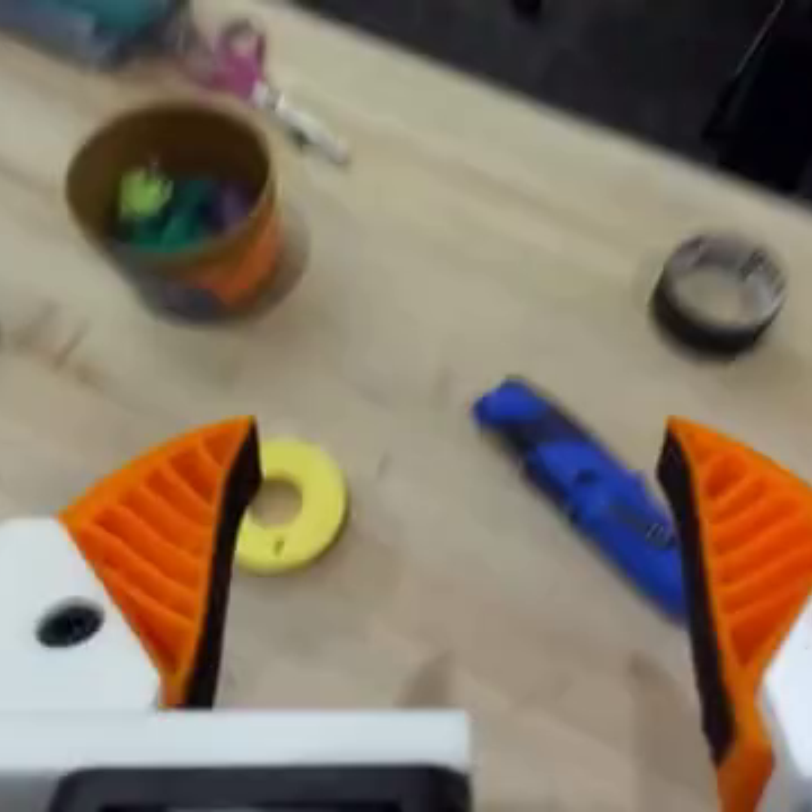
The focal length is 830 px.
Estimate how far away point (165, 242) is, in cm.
58.4
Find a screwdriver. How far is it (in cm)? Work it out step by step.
Pixel: (585, 488)
Edge pixels: (571, 520), (626, 464)
Apparent span = sqrt((626 - 571)^2 + (520 - 464)^2) = 78 px
True span ≈ 5.0 cm
Depth = focal length * true span / apparent span = 830 * 5.0 / 78 = 53.2 cm
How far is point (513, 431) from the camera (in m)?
0.54
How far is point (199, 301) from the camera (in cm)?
57.4
